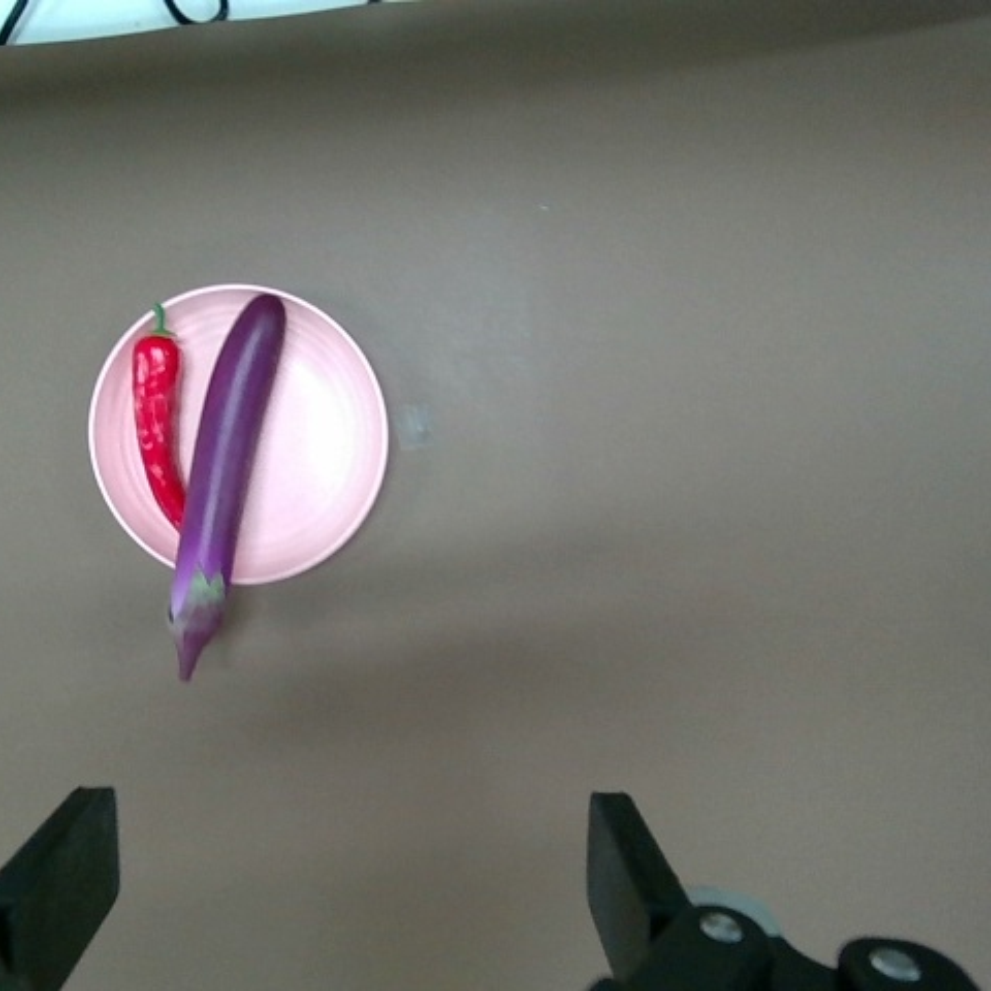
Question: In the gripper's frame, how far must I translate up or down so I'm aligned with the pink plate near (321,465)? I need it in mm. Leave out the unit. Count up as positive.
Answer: 55

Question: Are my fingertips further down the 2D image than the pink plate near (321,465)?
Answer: yes

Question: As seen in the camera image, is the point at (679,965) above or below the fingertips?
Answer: below

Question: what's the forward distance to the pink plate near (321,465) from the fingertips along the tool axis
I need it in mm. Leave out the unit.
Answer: 395

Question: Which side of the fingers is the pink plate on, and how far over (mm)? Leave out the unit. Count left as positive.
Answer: 50

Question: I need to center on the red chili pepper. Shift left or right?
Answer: left

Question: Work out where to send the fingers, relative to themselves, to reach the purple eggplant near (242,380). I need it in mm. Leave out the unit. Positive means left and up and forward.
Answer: [97, 111, 364]

